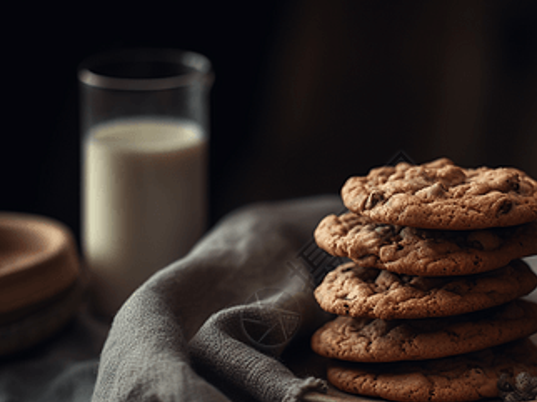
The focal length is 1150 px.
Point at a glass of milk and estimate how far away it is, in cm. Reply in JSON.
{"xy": [142, 165], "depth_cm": 57.6}
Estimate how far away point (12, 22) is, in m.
0.661
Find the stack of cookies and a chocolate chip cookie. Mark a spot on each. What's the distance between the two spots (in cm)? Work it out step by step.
Stack of cookies: pixel (432, 282), depth ≈ 42.7 cm
Chocolate chip cookie: pixel (427, 246), depth ≈ 42.0 cm
Offset in the image plane ≈ 1.4 cm
Depth offset = 42.7 - 42.0 = 0.7 cm
Total distance = sqrt(offset in the image plane^2 + depth offset^2) = sqrt(1.4^2 + 0.7^2) = 1.6 cm
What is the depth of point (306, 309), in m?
0.483
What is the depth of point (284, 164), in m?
0.726
